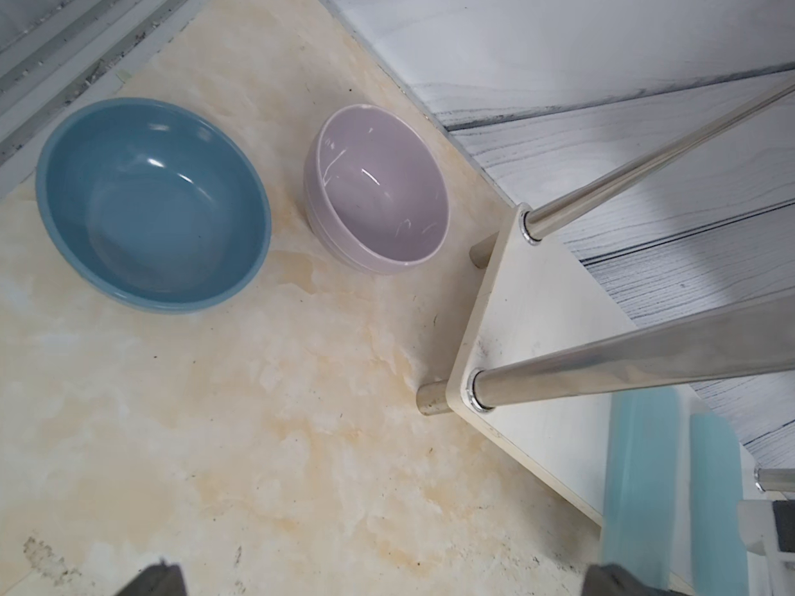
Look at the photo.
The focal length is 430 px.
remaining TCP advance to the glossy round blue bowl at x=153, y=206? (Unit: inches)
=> 8 inches
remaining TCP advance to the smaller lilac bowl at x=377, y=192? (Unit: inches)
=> 12 inches
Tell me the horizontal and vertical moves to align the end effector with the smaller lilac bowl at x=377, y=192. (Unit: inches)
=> 0 inches to the right, then 1 inch up
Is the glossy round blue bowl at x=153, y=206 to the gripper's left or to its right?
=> Left
